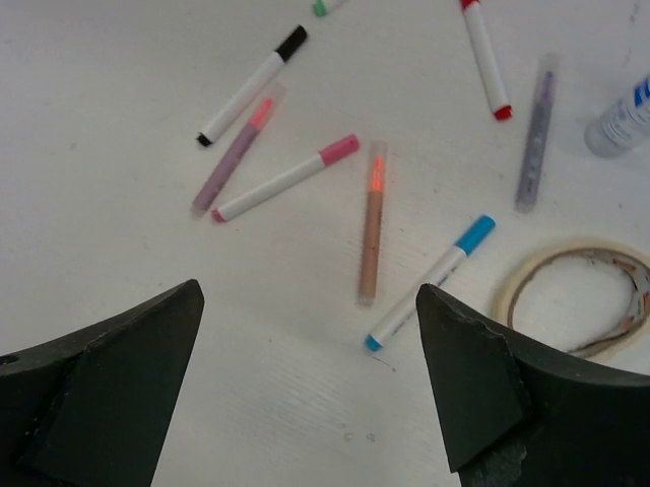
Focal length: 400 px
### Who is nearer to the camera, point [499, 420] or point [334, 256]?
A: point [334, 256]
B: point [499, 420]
B: point [499, 420]

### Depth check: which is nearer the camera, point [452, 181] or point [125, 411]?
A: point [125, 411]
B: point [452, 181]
A: point [125, 411]

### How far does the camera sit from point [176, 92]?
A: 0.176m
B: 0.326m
B: 0.326m

